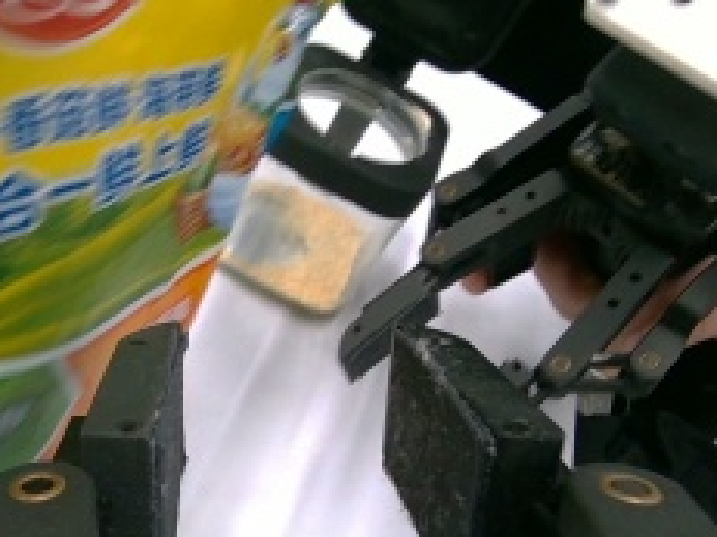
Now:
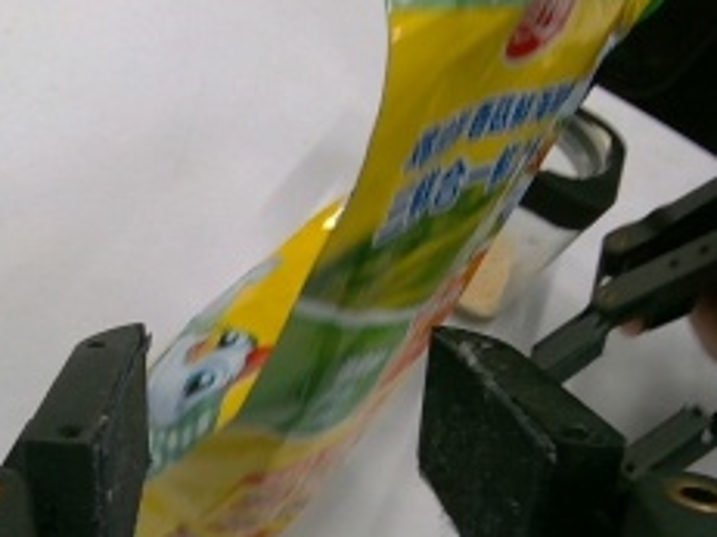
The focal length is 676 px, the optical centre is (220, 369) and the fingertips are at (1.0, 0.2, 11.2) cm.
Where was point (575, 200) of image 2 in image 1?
[388, 186]
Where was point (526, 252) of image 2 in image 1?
[360, 243]
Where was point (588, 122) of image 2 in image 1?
[409, 103]
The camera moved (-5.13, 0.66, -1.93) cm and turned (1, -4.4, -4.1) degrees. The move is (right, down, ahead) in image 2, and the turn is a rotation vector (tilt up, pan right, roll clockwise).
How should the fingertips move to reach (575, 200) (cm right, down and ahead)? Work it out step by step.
Same point in image 1: (388, 186)
Lens distortion: small
With the camera's turn undone = (388, 186) rotated by (-1, 4.4, 4.1) degrees = (456, 209)
Disparity in x = 456 - 575 = -119 px
Pixels from centre = 456 - 220 = 236 px
Depth = (focal length × move right - pixels from centre × move ahead) / disparity = (676 × (-5.13) - 236 × (-1.93)) / (-119) = (-3467.88 - (-455.48)) / (-119) = -3012.4 / (-119) = 25.3 cm
Right of the camera ≈ 13.4 cm
Down from the camera ≈ -6.4 cm
Offset = (right, down, depth) - fingertips = (13.4, -6.4, 25.3) - (1.0, 0.2, 11.2) = (12.4, -6.6, 14.1) cm
Would the fingertips close on that exact spot? no
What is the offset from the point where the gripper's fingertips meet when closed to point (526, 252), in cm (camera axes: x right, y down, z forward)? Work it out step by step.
Same point in image 1: (360, 243)
Lens distortion: small
With the camera's turn undone = (360, 243) rotated by (-1, 4.4, 4.1) degrees = (423, 265)
Disparity in x = 423 - 526 = -103 px
Pixels from centre = 423 - 220 = 203 px
Depth = (focal length × move right - pixels from centre × move ahead) / disparity = (676 × (-5.13) - 203 × (-1.93)) / (-103) = (-3467.88 - (-391.79)) / (-103) = -3076.09 / (-103) = 29.9 cm
Right of the camera = (x - centre x) × depth / focal length = (526 - 220) × 29.9 / 676 = 13.5 cm
Down from the camera = (y - centre y) × depth / focal length = (252 - 369) × 29.9 / 676 = -5.2 cm
Offset = (right, down, depth) - fingertips = (13.5, -5.2, 29.9) - (1.0, 0.2, 11.2) = (12.5, -5.4, 18.7) cm
Would the fingertips close on that exact spot? no
